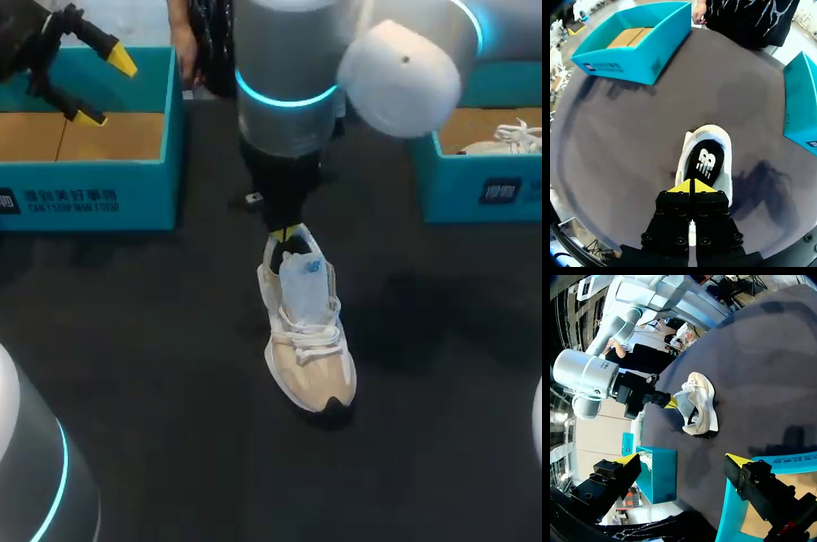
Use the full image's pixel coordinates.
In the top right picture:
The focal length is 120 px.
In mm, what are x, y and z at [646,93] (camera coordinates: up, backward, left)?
(108, -296, 104)

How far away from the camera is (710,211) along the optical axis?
0.064 m

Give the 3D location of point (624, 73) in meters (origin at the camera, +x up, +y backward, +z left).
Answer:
(0.166, -0.265, 0.167)

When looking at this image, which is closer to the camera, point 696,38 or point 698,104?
point 698,104

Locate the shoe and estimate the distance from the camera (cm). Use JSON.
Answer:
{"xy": [726, 166], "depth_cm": 17.7}

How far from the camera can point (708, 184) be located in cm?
20.5

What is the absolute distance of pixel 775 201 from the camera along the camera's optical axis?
0.231 meters

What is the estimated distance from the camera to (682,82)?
0.295m

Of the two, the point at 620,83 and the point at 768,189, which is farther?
the point at 620,83

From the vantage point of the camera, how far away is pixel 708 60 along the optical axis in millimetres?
303

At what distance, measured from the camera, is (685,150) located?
0.590ft

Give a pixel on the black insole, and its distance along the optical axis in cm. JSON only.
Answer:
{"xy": [704, 160], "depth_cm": 19.7}

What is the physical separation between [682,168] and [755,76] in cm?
34.6

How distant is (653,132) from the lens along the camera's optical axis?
280 millimetres

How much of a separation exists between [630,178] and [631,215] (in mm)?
117

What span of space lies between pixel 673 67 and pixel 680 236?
0.361 meters

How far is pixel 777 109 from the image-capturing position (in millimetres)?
269

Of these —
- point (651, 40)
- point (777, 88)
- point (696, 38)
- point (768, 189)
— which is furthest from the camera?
point (696, 38)

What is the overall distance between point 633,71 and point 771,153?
0.425m
